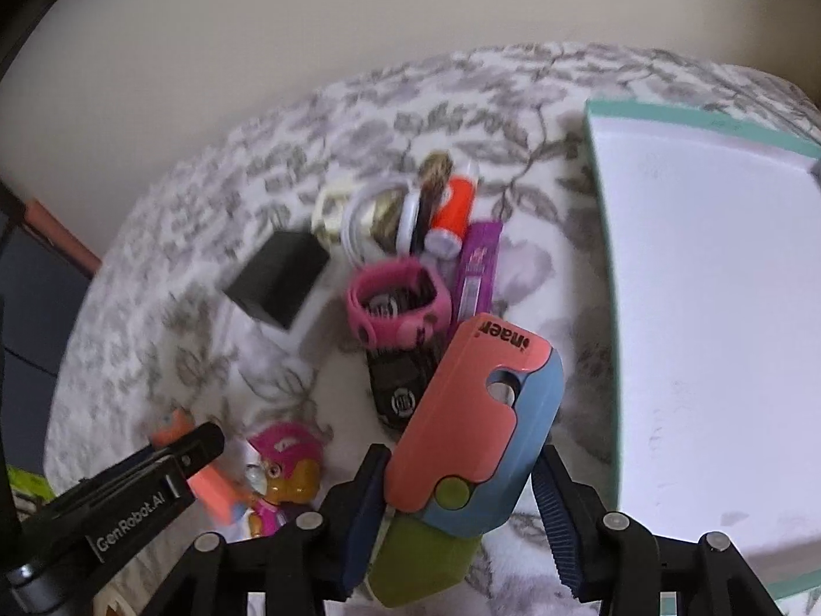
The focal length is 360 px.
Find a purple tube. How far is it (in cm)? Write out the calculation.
Pixel: (472, 296)
Opposite edges: (456, 277), (493, 282)
Span in the image = √((493 − 456)² + (282 − 277)²) = 37 px
Physical span ≈ 1.9 cm
Distance from the camera = focal length × physical span ÷ span in the image = 360 × 1.9 ÷ 37 = 18.5 cm
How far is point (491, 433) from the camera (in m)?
0.104
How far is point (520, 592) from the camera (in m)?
0.129
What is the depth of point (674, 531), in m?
0.120
